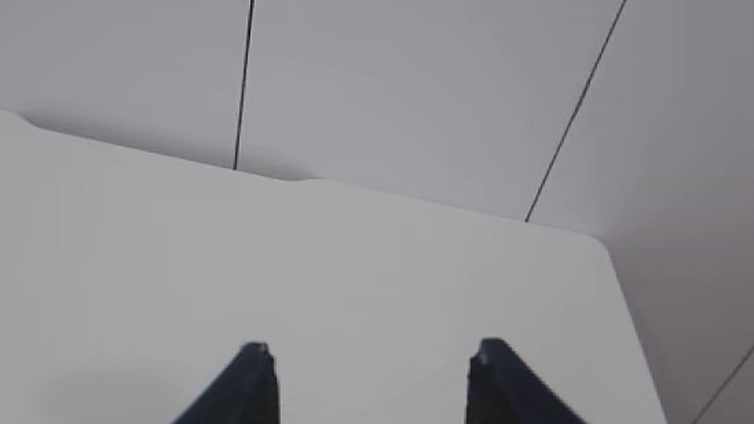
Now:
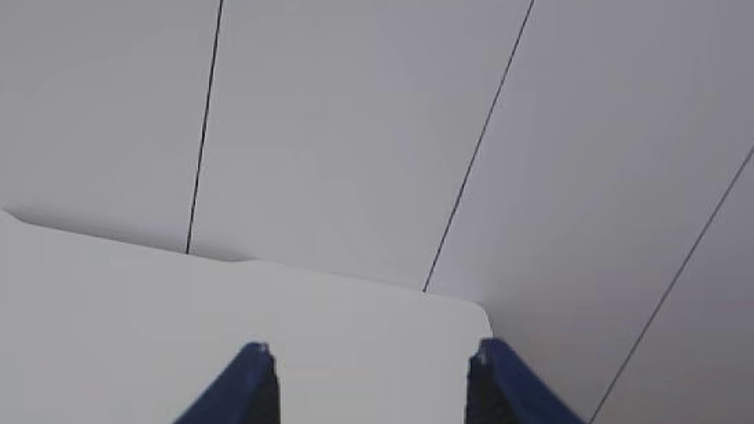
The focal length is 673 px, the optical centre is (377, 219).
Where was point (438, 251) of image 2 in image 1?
[549, 170]
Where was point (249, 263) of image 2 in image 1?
[308, 184]
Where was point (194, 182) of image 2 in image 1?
[239, 76]
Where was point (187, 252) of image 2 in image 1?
[234, 168]
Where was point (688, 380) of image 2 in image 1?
out of view
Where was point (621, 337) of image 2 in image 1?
out of view
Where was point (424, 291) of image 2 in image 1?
[526, 221]
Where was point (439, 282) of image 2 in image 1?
[543, 212]
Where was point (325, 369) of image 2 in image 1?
[404, 316]
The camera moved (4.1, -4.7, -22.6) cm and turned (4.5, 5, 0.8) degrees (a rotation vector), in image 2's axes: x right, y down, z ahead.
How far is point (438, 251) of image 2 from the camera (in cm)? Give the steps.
In image 1: (549, 170)
Lens distortion: small
Corrected for the turn = (549, 170) rotated by (-4.5, -5, -0.8) degrees = (487, 221)
Disparity in x = 487 − 438 = 49 px
Pixels from centre = 487 − 377 = 110 px
Depth = (focal length × move right − pixels from centre × move ahead) / disparity = (673 × 4.1 − 110 × (-22.6)) / 49 = (2759.3 − (-2486)) / 49 = 5245.3 / 49 = 107.0 cm
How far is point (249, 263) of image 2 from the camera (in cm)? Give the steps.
In image 1: (308, 184)
Lens distortion: small
Corrected for the turn = (308, 184) rotated by (-4.5, -5, -0.8) degrees = (248, 238)
Disparity in y = 238 − 263 = -25 px
Pixels from centre = 238 − 219 = 19 px
Depth = (focal length × move down − pixels from centre × move ahead) / disparity = (673 × (-4.7) − 19 × (-22.6)) / (-25) = (-3163.1 − (-429.4)) / (-25) = -2733.7 / (-25) = 109.3 cm
